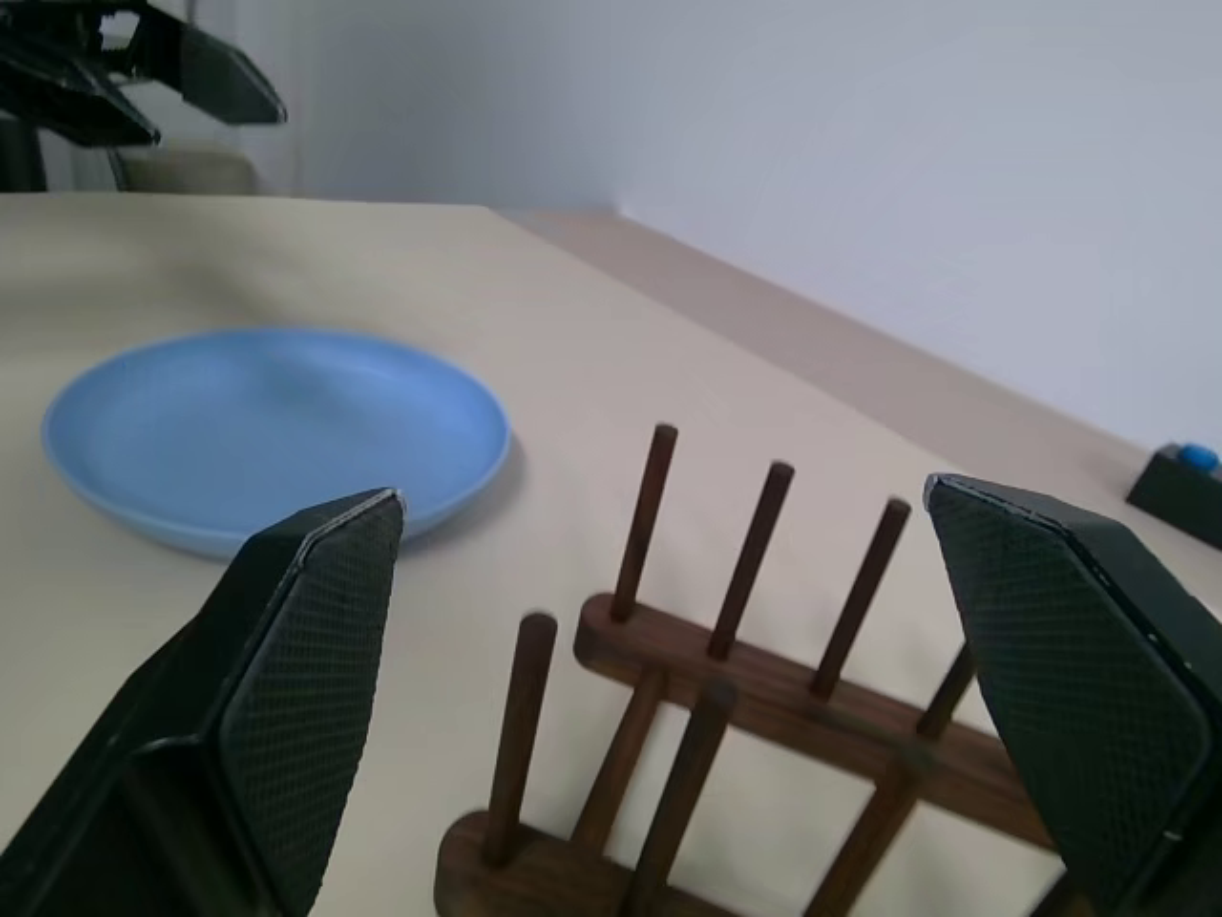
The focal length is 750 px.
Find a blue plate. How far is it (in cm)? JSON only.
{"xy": [281, 405], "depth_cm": 37.9}
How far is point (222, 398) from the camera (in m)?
0.373
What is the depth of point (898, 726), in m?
0.222
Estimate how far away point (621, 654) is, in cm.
24.6
